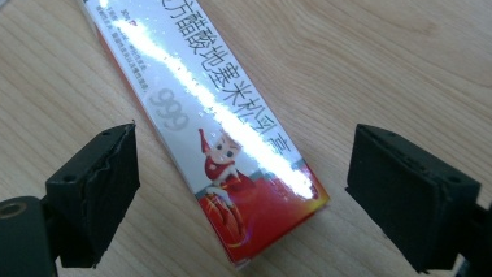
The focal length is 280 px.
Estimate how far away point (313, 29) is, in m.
0.140
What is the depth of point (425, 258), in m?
0.065
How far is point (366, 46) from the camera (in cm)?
13.8
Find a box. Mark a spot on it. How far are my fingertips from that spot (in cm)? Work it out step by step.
Where the fingertips would meet: at (241, 137), depth ≈ 11.2 cm
Box: at (256, 189), depth ≈ 9.8 cm
Forward = object depth − fingertip depth = 9.8 − 11.2 = -1.4 cm
Right of the fingertips ≈ 0.4 cm
Down from the fingertips ≈ 1.7 cm
Distance = √(forward² + right² + down²) = √((-1.4)² + 0.4² + 1.7²) = 2.2 cm
